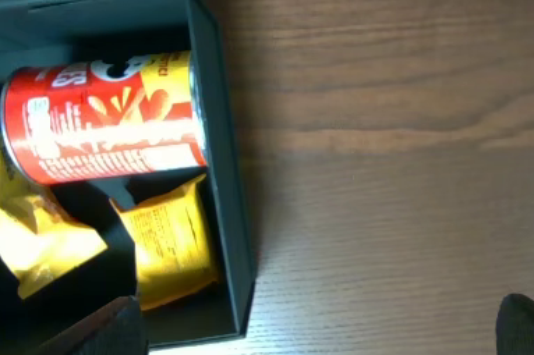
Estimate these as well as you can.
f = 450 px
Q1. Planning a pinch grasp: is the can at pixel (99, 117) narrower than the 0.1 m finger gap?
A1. yes

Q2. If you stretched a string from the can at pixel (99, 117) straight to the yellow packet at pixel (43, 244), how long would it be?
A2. Around 9.7 cm.

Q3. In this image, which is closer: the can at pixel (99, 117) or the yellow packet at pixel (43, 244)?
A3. The can, by the look of it.

